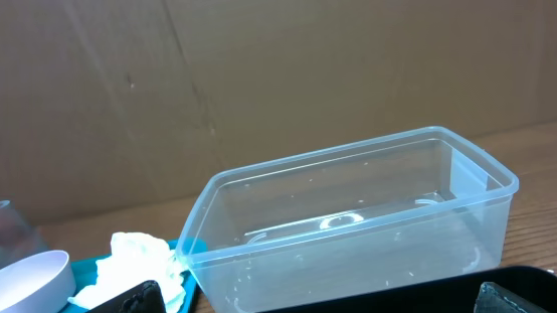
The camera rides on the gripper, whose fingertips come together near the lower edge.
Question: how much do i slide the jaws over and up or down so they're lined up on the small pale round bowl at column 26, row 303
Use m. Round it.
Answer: 0.32 to the left, then 0.20 down

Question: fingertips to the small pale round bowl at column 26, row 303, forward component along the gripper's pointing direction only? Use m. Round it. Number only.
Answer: 0.19

